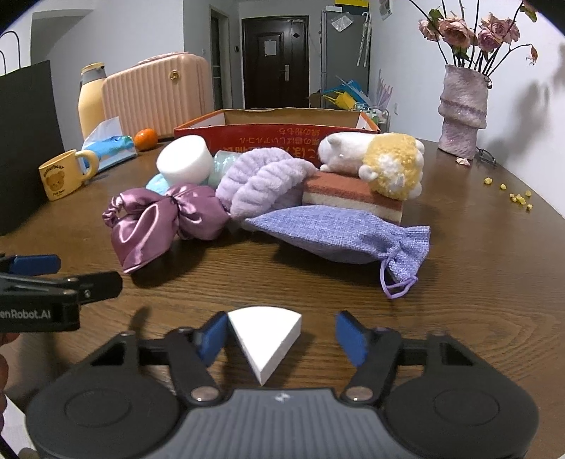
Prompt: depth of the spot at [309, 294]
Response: 19.0 centimetres

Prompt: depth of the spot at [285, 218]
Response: 20.0 centimetres

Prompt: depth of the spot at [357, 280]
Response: 20.1 centimetres

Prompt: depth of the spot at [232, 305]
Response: 18.3 centimetres

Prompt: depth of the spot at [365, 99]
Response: 200.8 centimetres

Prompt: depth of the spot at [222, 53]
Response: 313.3 centimetres

